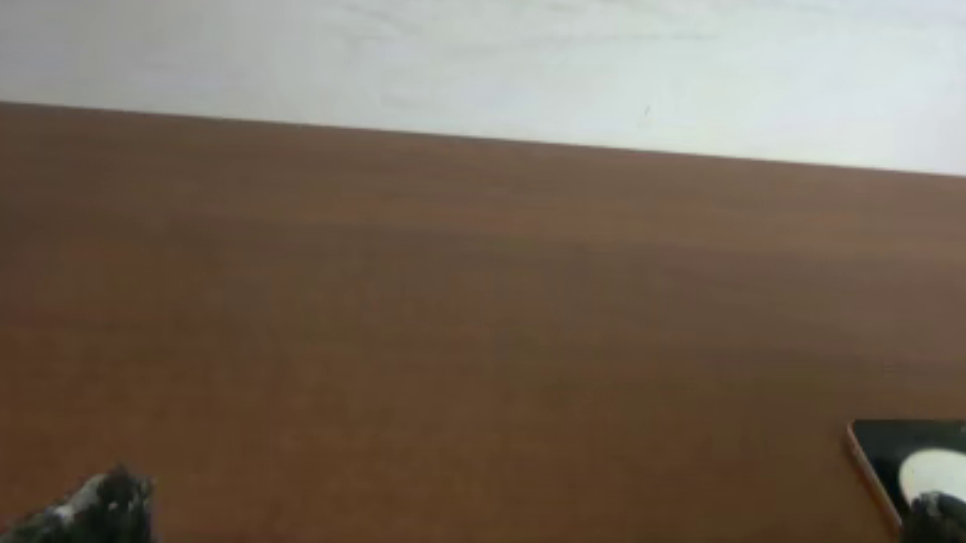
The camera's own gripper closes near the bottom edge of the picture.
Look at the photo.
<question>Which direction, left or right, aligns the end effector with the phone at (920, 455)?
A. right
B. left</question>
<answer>A</answer>
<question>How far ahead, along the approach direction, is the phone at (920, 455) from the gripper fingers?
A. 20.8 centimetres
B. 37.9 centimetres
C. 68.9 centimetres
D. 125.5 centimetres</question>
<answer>A</answer>
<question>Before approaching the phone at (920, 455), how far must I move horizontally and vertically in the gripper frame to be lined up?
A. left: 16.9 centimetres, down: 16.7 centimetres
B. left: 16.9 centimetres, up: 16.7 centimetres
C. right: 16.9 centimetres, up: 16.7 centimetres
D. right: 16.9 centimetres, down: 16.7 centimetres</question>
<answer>D</answer>
